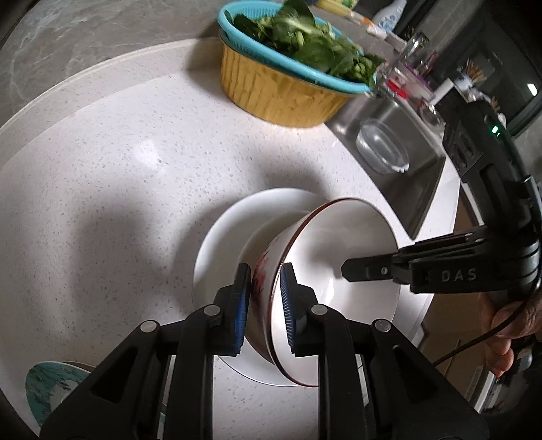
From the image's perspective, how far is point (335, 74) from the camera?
25.5cm

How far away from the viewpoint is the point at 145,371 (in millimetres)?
44

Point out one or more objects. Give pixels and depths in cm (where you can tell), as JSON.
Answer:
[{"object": "clear glass bowl", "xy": [382, 145]}, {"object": "wide white plate", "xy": [220, 244]}, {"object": "steel sink", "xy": [406, 176]}, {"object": "teal patterned plate", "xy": [44, 382]}, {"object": "white bowl", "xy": [338, 244], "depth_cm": 18.0}]

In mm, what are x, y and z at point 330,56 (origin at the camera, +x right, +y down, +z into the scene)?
(94, -235, 224)

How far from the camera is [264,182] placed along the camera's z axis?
29.3 centimetres

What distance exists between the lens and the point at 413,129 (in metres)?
0.762

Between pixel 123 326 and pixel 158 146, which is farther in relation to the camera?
pixel 158 146

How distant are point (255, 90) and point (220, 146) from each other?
11.2cm

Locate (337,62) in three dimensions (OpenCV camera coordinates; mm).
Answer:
(109, -235, 237)

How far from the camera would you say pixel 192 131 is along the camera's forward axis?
11.08 inches

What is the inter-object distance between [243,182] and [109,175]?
190 mm

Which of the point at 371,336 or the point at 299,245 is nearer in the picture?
the point at 371,336

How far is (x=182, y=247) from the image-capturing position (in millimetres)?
228

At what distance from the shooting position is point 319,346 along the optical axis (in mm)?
64

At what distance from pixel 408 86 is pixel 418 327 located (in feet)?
3.718

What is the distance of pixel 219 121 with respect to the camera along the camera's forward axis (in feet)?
1.004

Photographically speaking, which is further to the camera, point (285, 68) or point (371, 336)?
point (285, 68)

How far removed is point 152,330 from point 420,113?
49.27 inches
